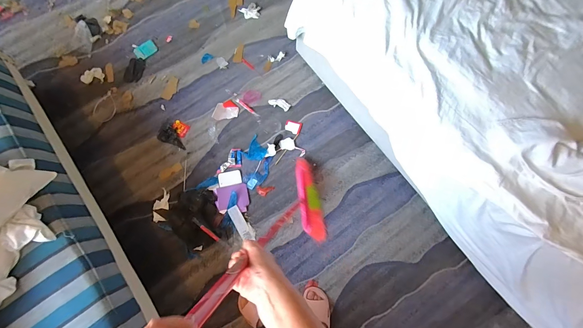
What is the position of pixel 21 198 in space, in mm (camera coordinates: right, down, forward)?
(-758, 98, 745)

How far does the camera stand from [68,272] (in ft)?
2.465

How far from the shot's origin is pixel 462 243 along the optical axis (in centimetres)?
101.2

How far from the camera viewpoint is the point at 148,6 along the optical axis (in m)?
1.358

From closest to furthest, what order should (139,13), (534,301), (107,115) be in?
(534,301) → (107,115) → (139,13)

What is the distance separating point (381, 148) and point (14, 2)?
6.371 feet

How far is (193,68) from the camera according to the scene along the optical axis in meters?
1.296

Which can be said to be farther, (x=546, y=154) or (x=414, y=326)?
(x=414, y=326)

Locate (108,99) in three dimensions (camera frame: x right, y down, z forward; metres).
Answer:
(-0.851, -0.300, 1.232)

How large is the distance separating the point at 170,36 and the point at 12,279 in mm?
1157

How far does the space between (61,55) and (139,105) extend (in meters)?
0.449

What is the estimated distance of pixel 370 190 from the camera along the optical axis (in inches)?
46.85

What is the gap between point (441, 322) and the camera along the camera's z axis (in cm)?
107.8

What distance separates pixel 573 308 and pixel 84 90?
1.994 meters

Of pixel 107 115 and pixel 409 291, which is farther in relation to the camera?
pixel 107 115

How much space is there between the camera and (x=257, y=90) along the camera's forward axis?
4.227ft

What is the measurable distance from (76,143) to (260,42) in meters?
0.969

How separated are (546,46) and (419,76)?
1.302 ft

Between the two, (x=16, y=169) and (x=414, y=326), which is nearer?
(x=16, y=169)

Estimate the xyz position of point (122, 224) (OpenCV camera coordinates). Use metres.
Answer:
(-0.696, 0.247, 1.089)

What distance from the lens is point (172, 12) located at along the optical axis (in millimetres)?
1373

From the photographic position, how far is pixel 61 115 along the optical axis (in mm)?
1192

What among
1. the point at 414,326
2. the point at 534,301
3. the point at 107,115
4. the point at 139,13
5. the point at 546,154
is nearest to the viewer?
the point at 546,154
